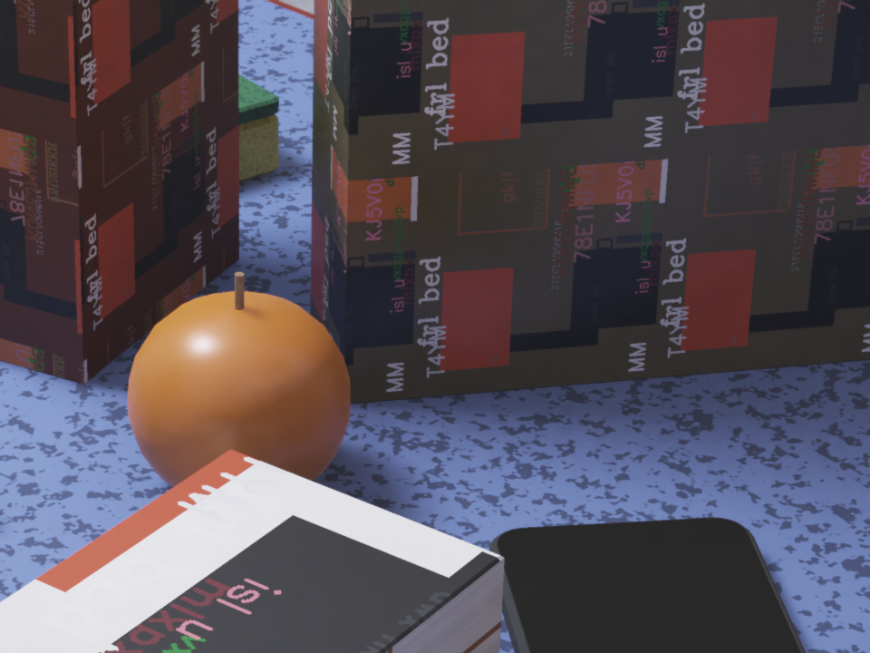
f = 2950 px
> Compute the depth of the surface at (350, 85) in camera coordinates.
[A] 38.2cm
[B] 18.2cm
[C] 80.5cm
C
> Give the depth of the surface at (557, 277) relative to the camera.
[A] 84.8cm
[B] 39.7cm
A
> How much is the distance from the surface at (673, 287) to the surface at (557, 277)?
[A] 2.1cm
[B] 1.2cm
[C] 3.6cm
C
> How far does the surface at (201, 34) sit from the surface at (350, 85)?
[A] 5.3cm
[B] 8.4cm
B
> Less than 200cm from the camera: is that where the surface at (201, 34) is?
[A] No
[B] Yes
B
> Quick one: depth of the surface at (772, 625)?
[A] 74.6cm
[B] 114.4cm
A
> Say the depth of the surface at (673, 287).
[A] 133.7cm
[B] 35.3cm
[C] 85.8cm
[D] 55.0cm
C
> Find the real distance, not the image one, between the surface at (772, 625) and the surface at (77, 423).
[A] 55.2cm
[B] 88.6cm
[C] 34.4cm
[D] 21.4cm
D
